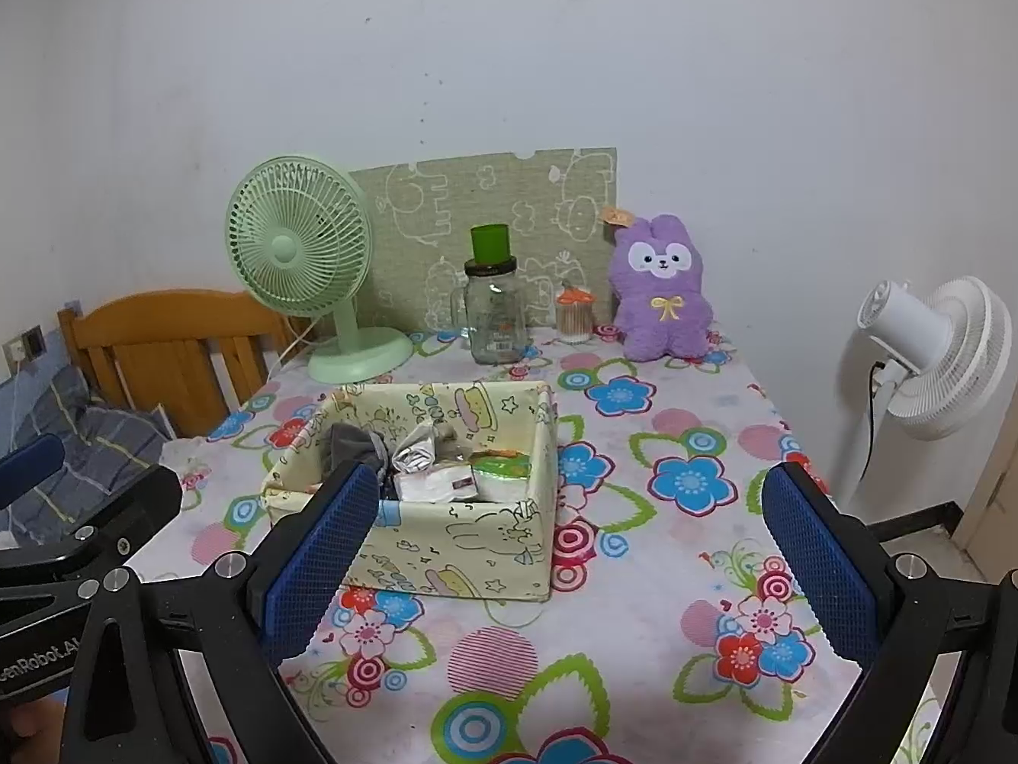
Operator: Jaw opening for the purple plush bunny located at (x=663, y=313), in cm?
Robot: Looks like 11.7 cm.
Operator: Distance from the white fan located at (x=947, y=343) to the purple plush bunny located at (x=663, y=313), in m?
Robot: Approximately 0.474 m.
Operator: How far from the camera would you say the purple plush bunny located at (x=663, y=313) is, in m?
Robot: It's roughly 0.612 m from the lens.
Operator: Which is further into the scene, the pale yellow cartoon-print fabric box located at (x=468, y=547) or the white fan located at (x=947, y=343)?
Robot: the white fan
